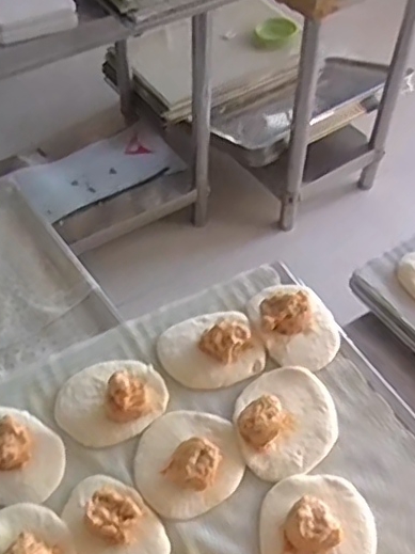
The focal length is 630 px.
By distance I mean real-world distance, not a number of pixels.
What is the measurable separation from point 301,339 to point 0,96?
216.2 cm

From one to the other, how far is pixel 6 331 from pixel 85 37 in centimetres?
62.0

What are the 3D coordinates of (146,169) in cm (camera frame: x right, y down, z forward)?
(-18.2, -31.7, 192.1)

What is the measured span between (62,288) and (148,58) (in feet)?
4.969

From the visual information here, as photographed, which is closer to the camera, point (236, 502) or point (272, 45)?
point (236, 502)

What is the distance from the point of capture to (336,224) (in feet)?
6.670

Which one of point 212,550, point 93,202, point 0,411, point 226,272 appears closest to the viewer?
point 212,550

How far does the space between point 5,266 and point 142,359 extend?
491 millimetres

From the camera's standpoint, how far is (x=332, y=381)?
0.580 meters

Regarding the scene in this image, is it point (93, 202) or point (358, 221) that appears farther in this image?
point (358, 221)

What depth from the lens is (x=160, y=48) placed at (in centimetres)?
225.9

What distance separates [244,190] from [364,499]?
1.470 m

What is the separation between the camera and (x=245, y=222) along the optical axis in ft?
6.447

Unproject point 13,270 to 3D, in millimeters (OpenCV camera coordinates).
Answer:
(-307, -10, 994)

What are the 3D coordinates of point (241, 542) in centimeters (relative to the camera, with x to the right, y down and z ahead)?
(2.7, 20.9, 48.0)

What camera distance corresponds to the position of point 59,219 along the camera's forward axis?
5.909 ft

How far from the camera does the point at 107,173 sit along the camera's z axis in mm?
1904

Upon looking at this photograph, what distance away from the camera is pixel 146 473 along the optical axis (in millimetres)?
513

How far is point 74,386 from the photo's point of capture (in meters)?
0.565

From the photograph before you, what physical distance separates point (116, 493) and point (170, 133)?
1664mm

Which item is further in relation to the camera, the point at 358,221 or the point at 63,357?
the point at 358,221

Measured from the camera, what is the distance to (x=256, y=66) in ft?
7.152

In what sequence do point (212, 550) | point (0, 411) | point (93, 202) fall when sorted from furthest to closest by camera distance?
point (93, 202)
point (0, 411)
point (212, 550)
